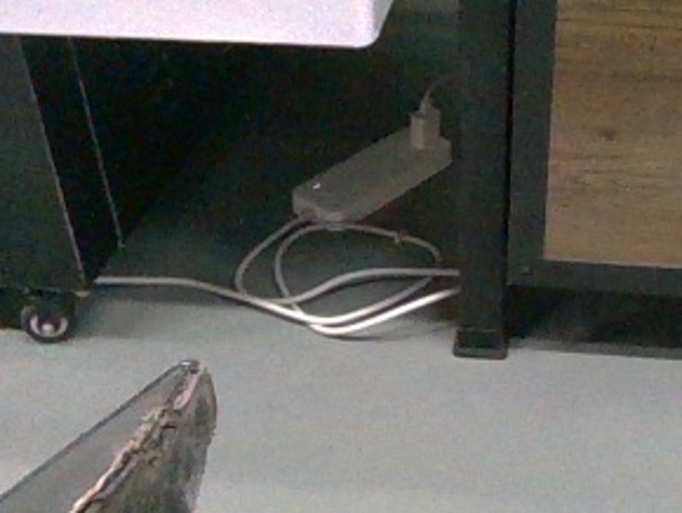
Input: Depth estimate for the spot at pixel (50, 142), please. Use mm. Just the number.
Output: 822
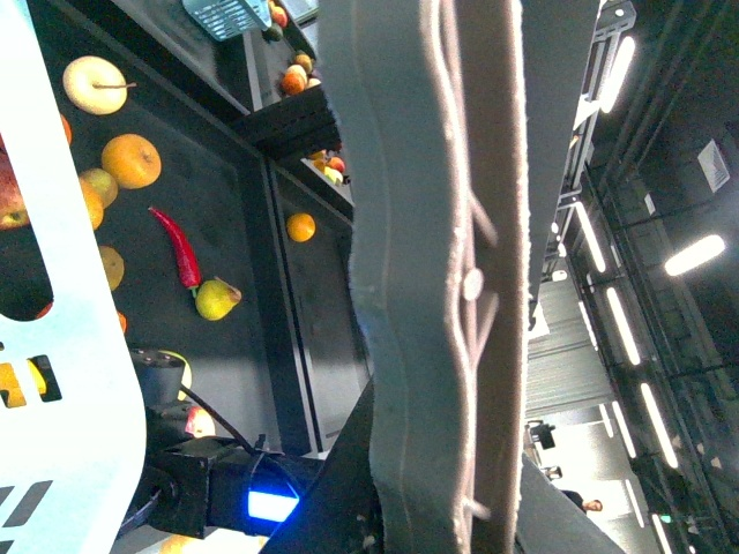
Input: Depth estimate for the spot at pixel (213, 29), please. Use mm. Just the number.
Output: 1293
